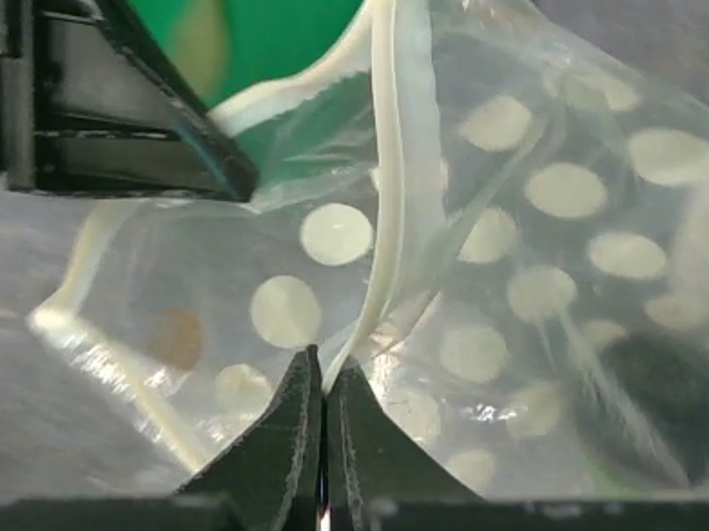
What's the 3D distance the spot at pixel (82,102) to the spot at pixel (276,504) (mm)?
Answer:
206
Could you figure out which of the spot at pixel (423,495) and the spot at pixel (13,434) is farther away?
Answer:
spot at pixel (13,434)
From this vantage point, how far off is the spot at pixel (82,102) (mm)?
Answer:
242
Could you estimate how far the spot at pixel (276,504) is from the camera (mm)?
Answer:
74
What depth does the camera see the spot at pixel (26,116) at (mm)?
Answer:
227
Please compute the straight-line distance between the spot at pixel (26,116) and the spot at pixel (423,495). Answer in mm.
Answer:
203
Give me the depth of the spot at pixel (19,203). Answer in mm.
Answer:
522
